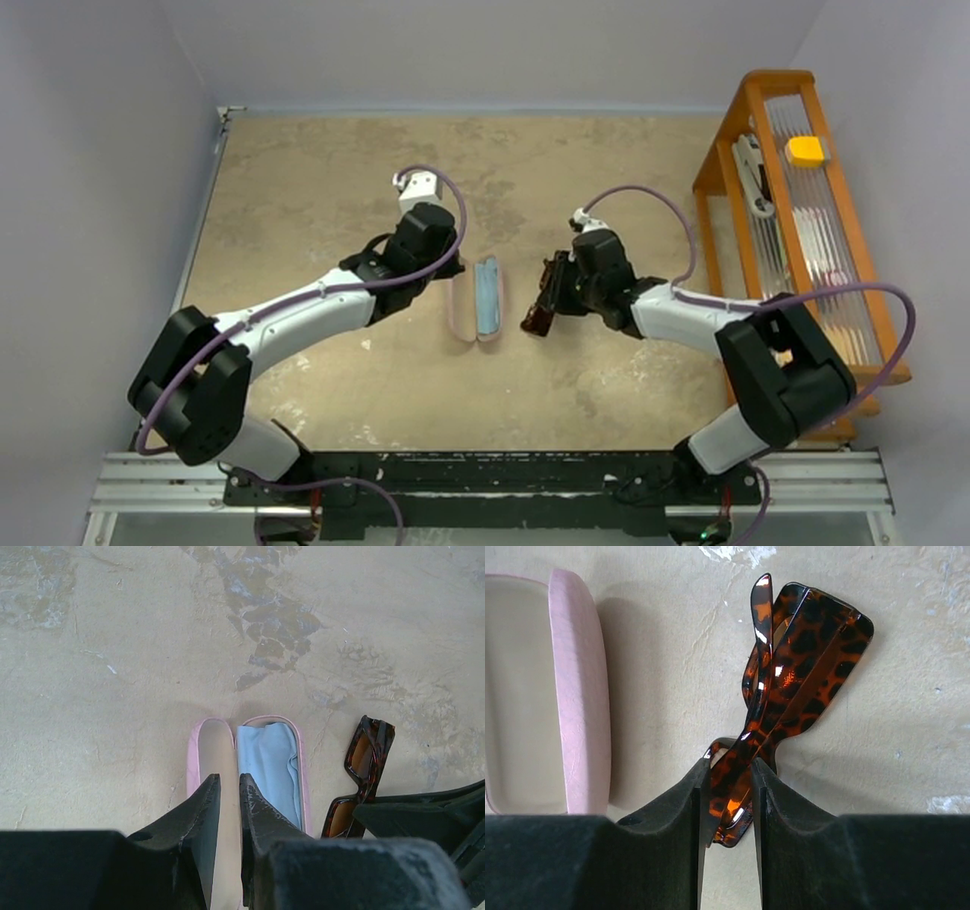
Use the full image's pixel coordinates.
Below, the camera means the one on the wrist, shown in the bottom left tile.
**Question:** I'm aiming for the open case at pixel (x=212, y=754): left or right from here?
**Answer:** Aligning the TCP with the open case at pixel (x=212, y=754) requires a shift to the left.

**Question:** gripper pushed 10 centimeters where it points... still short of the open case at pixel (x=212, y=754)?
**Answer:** No

